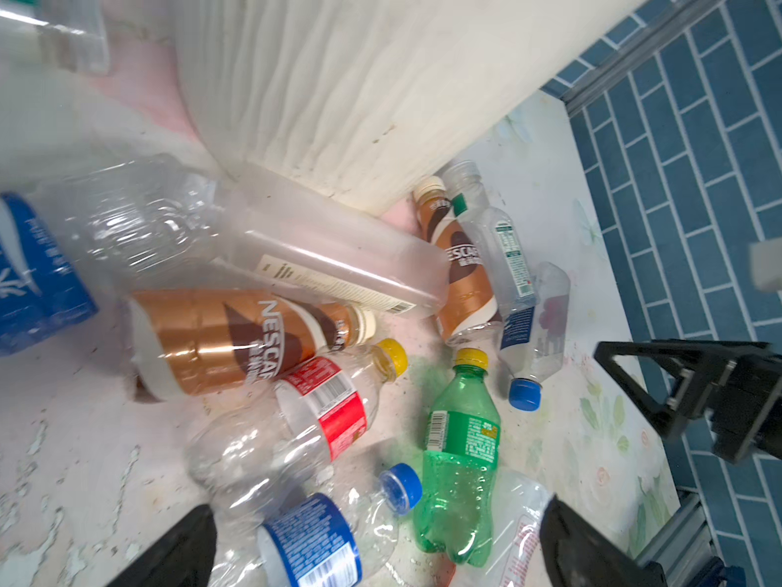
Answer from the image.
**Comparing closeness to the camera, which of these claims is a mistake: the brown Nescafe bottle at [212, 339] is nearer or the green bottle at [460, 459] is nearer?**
The green bottle is nearer.

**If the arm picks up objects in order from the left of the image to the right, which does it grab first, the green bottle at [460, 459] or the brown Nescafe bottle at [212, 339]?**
The brown Nescafe bottle.

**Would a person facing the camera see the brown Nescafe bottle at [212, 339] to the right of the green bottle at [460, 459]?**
Yes.

